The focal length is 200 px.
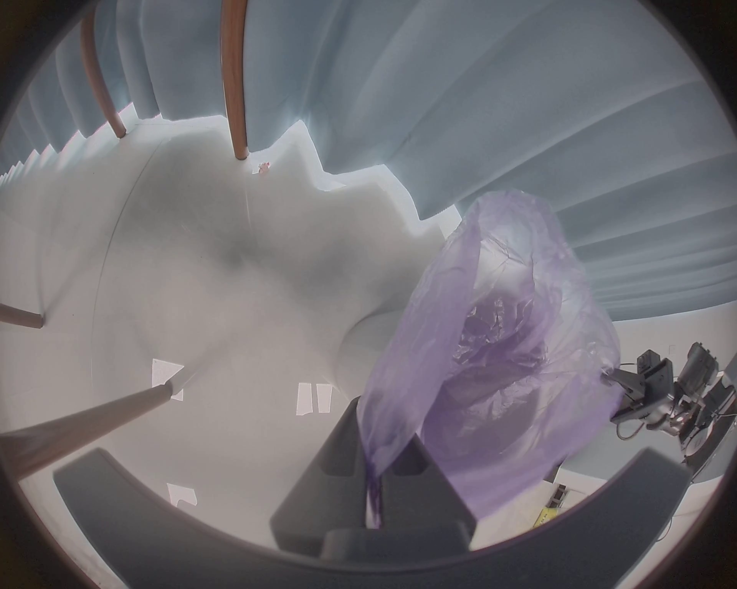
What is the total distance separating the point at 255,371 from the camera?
10.57 inches

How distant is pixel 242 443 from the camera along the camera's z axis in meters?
0.237

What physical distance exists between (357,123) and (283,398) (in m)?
0.427

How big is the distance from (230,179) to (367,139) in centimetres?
25.4

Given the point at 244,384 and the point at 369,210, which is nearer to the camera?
the point at 244,384

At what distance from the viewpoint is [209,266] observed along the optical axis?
0.257 meters

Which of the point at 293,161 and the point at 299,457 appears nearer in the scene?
the point at 299,457

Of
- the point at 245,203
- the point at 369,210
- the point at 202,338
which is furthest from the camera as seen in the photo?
the point at 369,210

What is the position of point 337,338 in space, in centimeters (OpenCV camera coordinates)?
(-5.3, 7.4, 33.6)

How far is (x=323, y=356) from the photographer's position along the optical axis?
32.0 centimetres

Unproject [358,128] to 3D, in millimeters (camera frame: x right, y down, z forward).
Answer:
(-15, -245, 238)

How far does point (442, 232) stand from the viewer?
487 millimetres

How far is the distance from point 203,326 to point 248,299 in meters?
0.082

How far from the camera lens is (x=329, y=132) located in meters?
0.274

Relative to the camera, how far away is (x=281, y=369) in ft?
0.941

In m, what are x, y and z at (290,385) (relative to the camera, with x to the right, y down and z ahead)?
(-0.125, 0.145, 0.289)

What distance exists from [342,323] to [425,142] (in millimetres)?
345

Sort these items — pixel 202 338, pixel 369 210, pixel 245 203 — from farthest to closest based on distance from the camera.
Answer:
pixel 369 210 → pixel 245 203 → pixel 202 338

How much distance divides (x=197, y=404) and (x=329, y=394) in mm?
216

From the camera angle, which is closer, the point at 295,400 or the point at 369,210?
the point at 295,400

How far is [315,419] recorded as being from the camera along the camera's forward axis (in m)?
0.296

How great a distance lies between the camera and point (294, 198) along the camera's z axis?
13.13 inches

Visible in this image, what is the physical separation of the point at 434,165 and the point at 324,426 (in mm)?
489
